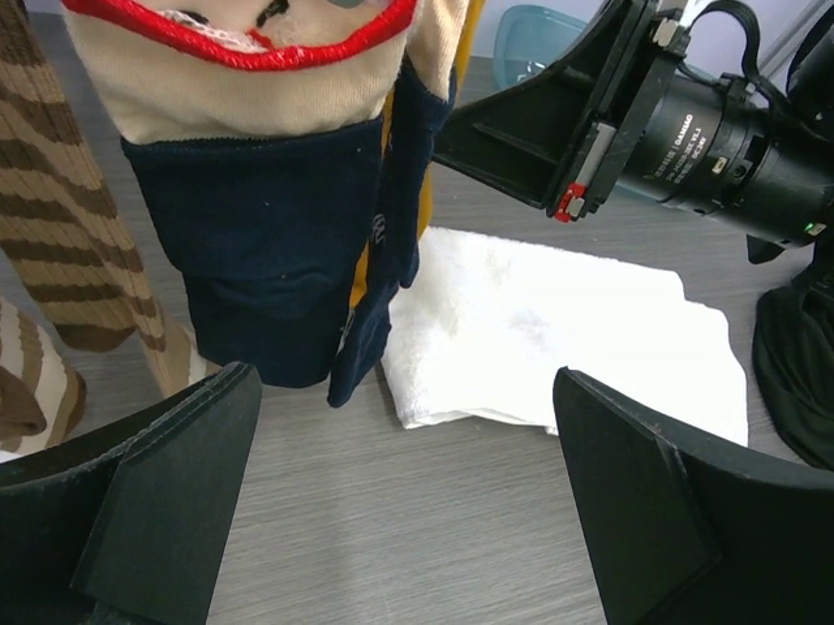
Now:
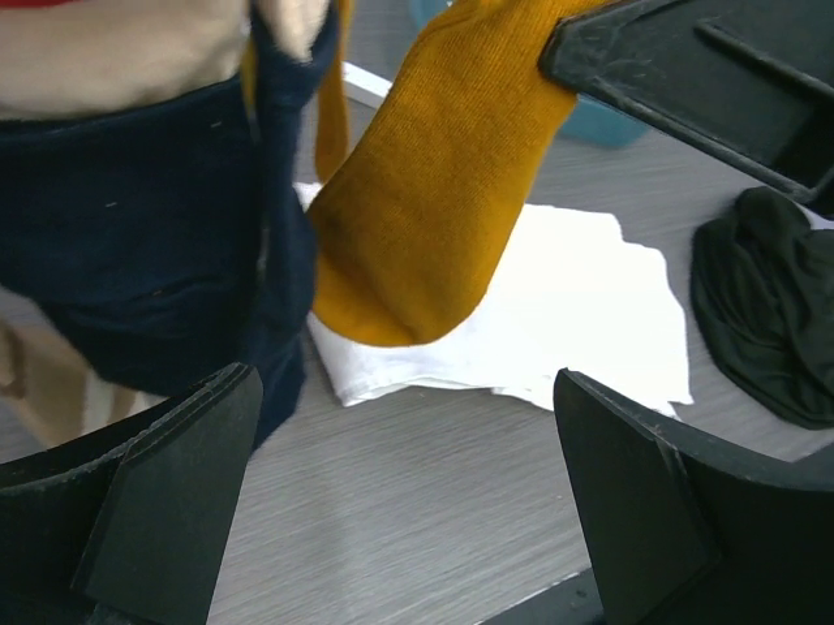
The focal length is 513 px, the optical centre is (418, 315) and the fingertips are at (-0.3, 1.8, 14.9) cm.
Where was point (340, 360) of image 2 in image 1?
[405, 382]
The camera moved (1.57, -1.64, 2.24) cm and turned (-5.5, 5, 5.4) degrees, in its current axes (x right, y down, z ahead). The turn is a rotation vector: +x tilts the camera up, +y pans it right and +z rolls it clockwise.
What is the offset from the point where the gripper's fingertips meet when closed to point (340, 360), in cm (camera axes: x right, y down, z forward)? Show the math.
In image 1: (405, 382)
Lens distortion: small
Without the rotation = (405, 382) rotated by (5.5, -5, -5.4) degrees = (364, 336)
Parallax in x = 364 - 340 = 24 px
Pixels from centre = 364 - 418 = -54 px
Depth = (focal length * move right - pixels from centre * move ahead) / parallax = (513 * 1.57 - (-54) * 2.24) / 24 = (805.41 - (-120.96)) / 24 = 926.37 / 24 = 38.6 cm
Right of the camera = (x - centre x) * depth / focal length = (340 - 418) * 38.6 / 513 = -5.9 cm
Down from the camera = (y - centre y) * depth / focal length = (360 - 315) * 38.6 / 513 = 3.4 cm
From the fingertips = (right, down, depth) - fingertips = (-5.9, 3.4, 38.6) - (-0.3, 1.8, 14.9) = (-5.6, 1.6, 23.7) cm
Between the fingers? no
